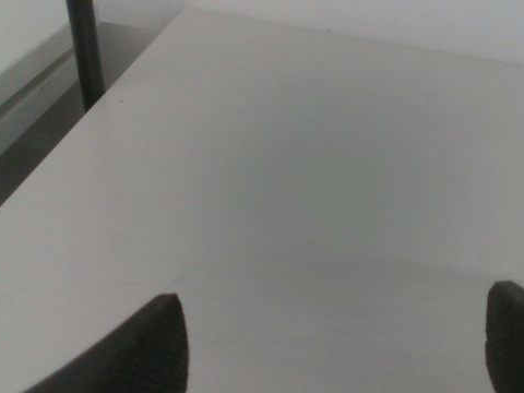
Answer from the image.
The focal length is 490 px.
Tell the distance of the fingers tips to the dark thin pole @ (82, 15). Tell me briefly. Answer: The distance separating the dark thin pole @ (82, 15) from the fingertips is 358 millimetres.
